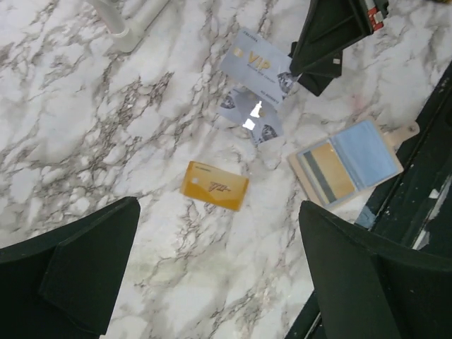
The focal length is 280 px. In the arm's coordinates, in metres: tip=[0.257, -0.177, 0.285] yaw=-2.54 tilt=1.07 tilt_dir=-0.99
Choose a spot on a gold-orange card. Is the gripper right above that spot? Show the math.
Gold-orange card: pixel (212, 185)
Going straight down, the gripper lands at: (218, 221)
Offset right in the image ≈ -0.009 m
Offset up in the image ≈ 0.054 m
Image right, in the arm's axes = (cos(yaw), sin(yaw)) = (cos(-2.54), sin(-2.54)) = (-0.824, -0.566)
Image up, in the arm's axes = (-sin(yaw), cos(yaw)) = (0.566, -0.824)
Move = offset right × image right + offset up × image up = -0.009 × (-0.824, -0.566) + 0.054 × (0.566, -0.824) = (0.038, -0.039) m
Goal = tip + move = (0.257, -0.177) + (0.038, -0.039) = (0.295, -0.216) m
Length of the move = √(0.038² + (-0.039)²) = 0.054 m
Lined up (within 0.02 m)? 0.054 ≥ 0.02, so no
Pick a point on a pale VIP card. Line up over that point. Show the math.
Pale VIP card: pixel (253, 61)
Going straight down, the gripper lands at: (218, 221)
Offset right in the image ≈ 0.039 m
Offset up in the image ≈ 0.176 m
Image right, in the arm's axes = (cos(yaw), sin(yaw)) = (cos(-2.54), sin(-2.54)) = (-0.824, -0.566)
Image up, in the arm's axes = (-sin(yaw), cos(yaw)) = (0.566, -0.824)
Move = offset right × image right + offset up × image up = 0.039 × (-0.824, -0.566) + 0.176 × (0.566, -0.824) = (0.067, -0.167) m
Goal = tip + move = (0.257, -0.177) + (0.067, -0.167) = (0.324, -0.344) m
Length of the move = √(0.067² + (-0.167)²) = 0.180 m
Already lined up (within 0.02 m)? 0.180 ≥ 0.02, so no
